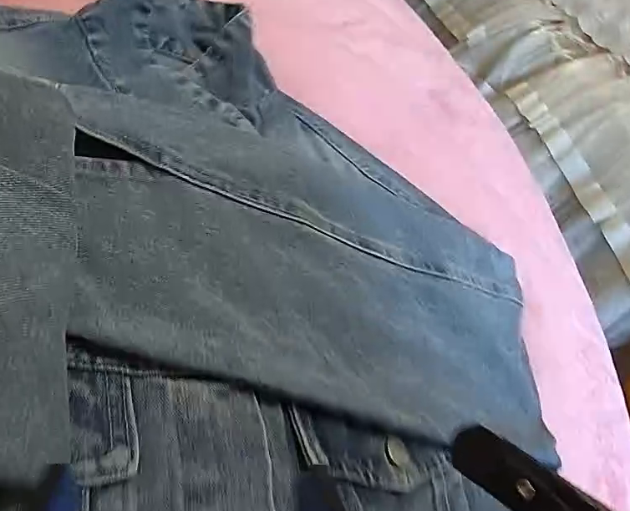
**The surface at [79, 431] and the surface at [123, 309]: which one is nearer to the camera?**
surface at [79, 431]

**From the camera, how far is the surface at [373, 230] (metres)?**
0.338

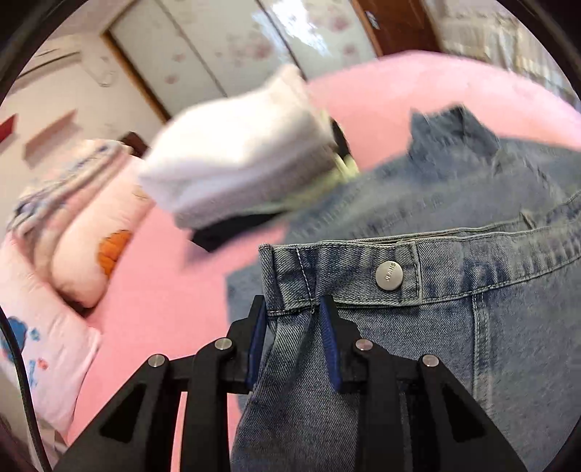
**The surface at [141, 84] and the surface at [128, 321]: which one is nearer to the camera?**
surface at [128, 321]

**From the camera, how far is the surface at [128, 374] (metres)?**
0.219

